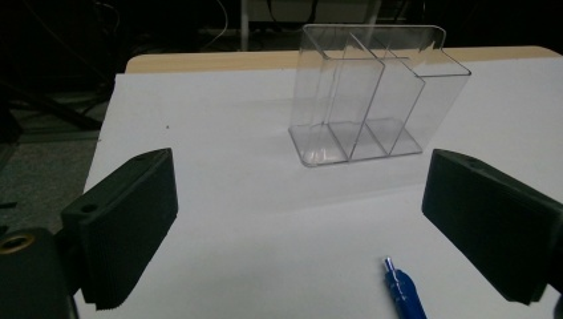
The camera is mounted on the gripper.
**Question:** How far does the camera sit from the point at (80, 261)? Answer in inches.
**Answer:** I'd estimate 2.4 inches.

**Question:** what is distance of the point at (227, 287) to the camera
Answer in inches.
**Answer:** Its depth is about 6.8 inches.

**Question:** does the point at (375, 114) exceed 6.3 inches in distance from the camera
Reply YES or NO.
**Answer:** YES

